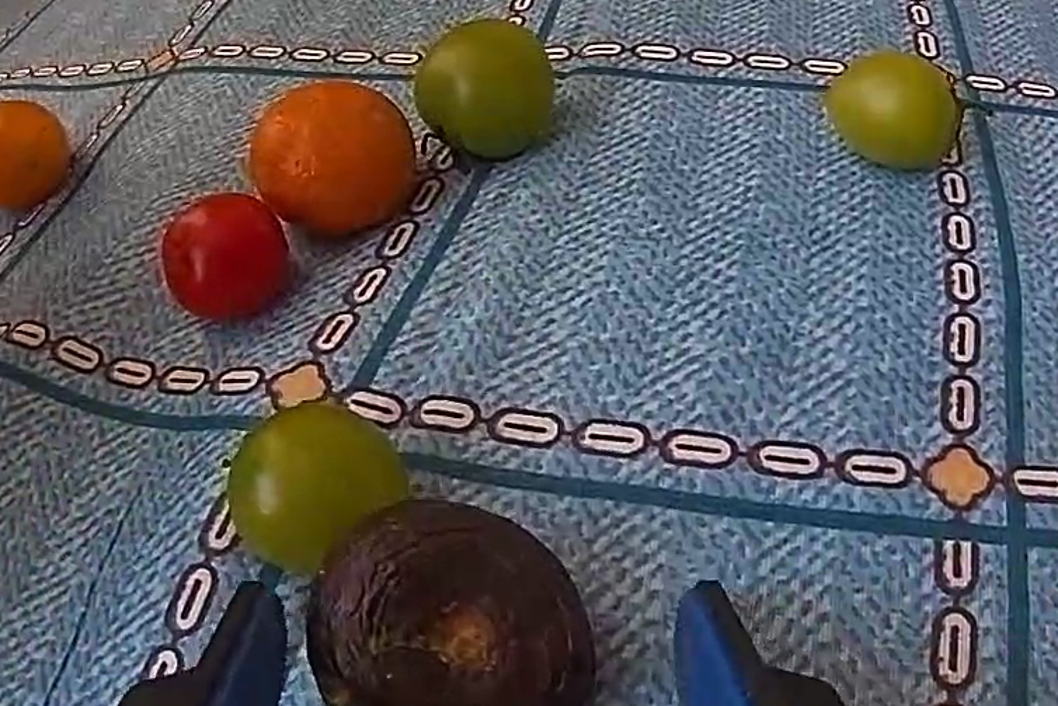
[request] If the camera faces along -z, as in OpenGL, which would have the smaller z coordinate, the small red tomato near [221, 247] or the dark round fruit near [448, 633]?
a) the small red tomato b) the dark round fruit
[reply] a
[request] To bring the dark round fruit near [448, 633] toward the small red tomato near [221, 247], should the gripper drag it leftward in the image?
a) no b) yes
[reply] b
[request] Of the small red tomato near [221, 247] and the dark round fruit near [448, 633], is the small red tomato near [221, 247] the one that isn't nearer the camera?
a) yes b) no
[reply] a
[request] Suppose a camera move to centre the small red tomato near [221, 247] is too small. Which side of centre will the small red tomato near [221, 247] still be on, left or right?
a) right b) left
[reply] b
